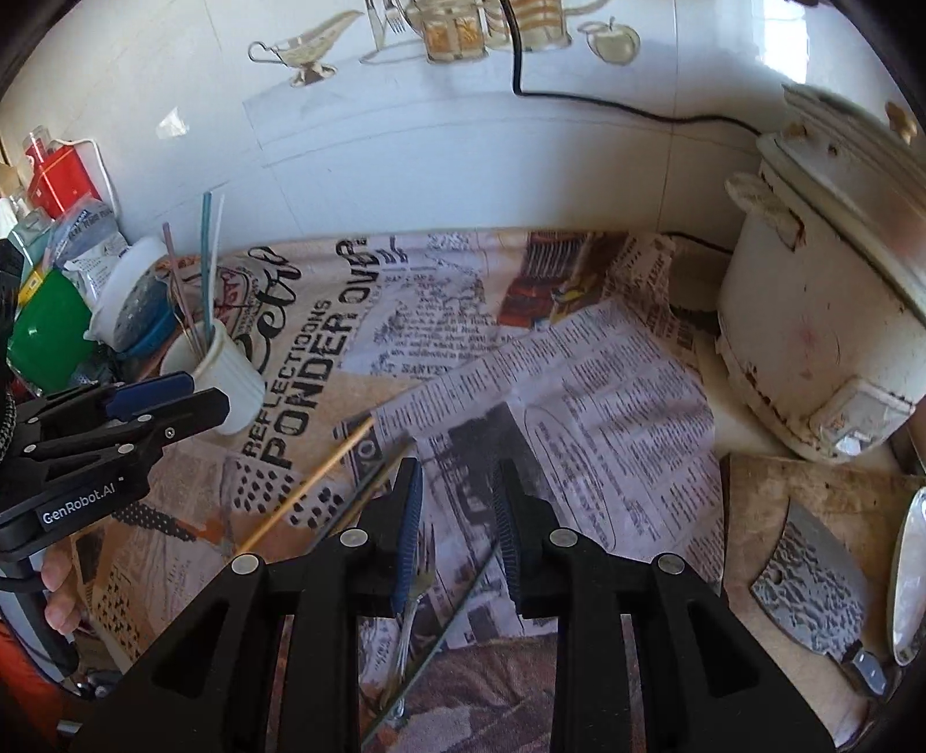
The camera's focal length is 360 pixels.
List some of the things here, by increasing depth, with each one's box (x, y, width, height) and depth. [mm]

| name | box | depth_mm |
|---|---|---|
| metal fork | [381, 524, 55, 194] | 229 |
| wooden chopstick | [329, 441, 85, 95] | 258 |
| white plastic cup | [160, 320, 106, 114] | 284 |
| wooden chopstick | [236, 415, 138, 141] | 296 |

